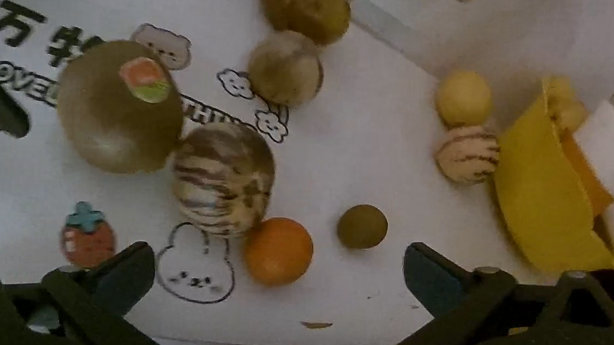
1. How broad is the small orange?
3.4 cm.
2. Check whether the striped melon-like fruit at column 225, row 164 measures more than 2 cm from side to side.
Yes.
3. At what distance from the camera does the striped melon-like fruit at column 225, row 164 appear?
16.9 cm.
